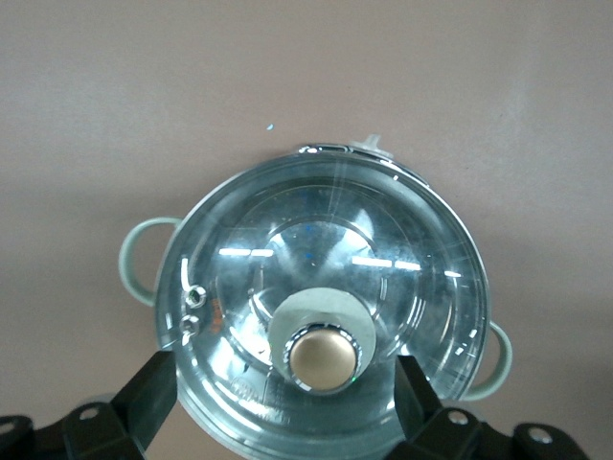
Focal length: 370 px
1. the tan knob, width
(in cm) No need to be exact. Leave out the unit.
4
2. Given the loop handle and the tan knob, return the one closer to the camera.
tan knob
